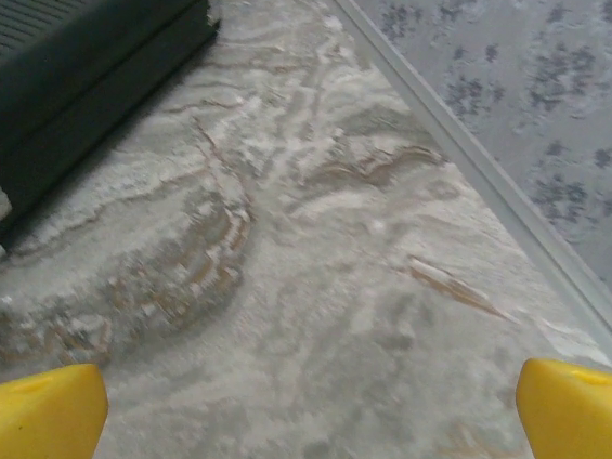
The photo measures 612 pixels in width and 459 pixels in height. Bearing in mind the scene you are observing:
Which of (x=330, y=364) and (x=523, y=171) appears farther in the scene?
(x=523, y=171)

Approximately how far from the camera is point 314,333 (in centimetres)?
17.7

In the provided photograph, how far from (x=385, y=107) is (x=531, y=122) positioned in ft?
0.372

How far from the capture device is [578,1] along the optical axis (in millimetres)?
254

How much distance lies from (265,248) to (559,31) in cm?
23.9

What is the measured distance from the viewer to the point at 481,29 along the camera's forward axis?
0.320 metres

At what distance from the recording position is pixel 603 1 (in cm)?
24.2

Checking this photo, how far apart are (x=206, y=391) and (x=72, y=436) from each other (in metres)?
0.076

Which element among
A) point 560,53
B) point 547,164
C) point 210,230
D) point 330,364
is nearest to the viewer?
point 330,364

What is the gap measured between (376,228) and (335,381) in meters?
0.081

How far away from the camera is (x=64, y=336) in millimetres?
159

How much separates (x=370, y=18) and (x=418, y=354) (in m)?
0.377

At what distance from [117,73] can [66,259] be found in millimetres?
85

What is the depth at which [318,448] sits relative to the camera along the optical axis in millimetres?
152

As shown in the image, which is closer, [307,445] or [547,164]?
[307,445]

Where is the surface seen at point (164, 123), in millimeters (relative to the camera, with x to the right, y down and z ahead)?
(-78, -58, 232)

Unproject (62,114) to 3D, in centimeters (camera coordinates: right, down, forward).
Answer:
(-9.6, -4.6, 16.6)

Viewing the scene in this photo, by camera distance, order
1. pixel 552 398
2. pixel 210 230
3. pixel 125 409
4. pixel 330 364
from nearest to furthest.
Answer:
pixel 552 398
pixel 125 409
pixel 330 364
pixel 210 230

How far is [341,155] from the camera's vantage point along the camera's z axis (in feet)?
0.796

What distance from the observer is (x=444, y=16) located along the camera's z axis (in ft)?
1.143

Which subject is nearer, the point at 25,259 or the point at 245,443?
the point at 245,443

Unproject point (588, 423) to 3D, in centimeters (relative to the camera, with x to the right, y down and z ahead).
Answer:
(4.9, 3.3, 7.2)

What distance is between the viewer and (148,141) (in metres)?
0.223
